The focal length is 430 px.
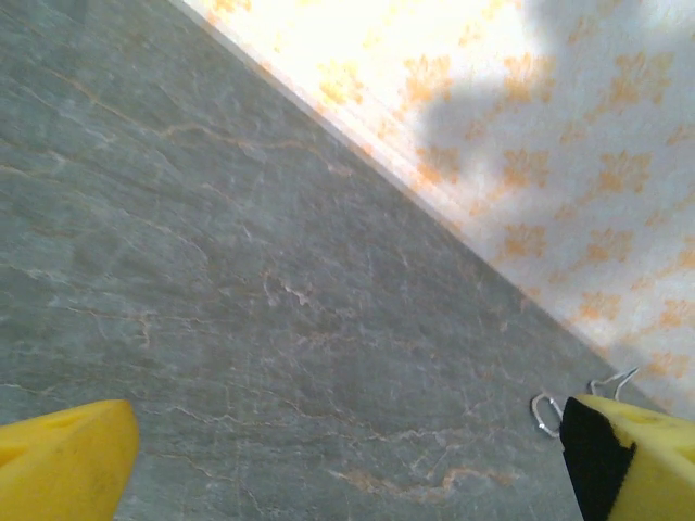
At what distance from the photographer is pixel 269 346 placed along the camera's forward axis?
10.67 inches

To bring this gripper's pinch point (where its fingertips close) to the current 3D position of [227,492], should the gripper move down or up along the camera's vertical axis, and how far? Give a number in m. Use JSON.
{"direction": "down", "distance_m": 0.080}

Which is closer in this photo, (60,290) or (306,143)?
(60,290)

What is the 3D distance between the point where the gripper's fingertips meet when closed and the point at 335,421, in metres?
0.188

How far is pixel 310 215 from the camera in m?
0.364

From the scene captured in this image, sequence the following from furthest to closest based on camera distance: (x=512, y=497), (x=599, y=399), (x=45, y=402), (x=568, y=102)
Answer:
(x=568, y=102) → (x=512, y=497) → (x=45, y=402) → (x=599, y=399)

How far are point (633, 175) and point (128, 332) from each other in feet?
1.587

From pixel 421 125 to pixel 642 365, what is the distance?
1.514 feet

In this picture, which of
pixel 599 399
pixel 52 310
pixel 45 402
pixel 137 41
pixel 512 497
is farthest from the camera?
pixel 137 41

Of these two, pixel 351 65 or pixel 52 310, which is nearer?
pixel 52 310

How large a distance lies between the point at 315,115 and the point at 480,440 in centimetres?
35.3

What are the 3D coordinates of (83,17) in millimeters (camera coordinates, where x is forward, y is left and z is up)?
(334, 204, 192)

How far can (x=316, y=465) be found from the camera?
0.246 metres

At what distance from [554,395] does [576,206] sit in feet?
0.680

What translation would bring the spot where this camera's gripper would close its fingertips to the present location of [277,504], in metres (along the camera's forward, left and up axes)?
(0.128, 0.035, -0.092)

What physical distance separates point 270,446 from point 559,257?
430 millimetres

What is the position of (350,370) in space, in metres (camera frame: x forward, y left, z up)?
(0.299, -0.006, -0.076)

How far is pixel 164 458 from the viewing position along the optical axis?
0.666 ft

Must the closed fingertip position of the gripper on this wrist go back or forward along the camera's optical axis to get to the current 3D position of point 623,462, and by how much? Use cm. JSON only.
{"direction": "back", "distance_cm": 2.0}

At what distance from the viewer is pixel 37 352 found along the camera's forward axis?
19.6 centimetres

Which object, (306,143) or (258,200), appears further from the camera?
(306,143)

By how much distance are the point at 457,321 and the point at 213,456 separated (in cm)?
26.3

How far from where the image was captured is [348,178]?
431 mm

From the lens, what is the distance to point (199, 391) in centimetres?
23.0

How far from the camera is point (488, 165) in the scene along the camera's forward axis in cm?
47.0

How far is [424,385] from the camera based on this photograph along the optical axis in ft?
1.092

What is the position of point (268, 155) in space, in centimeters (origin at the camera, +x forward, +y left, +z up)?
(37.6, 6.5, 9.3)
